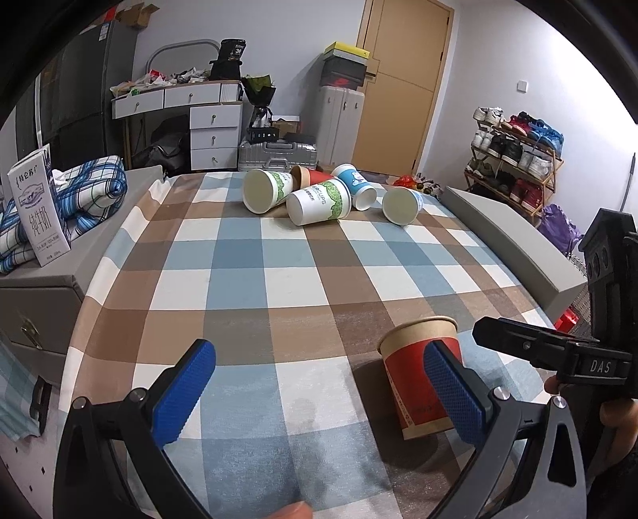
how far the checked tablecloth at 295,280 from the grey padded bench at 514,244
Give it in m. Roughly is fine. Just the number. 0.45
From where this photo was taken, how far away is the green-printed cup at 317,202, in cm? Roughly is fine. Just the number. 34
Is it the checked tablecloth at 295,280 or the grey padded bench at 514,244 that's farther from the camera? grey padded bench
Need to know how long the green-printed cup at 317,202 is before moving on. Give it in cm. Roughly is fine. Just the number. 10
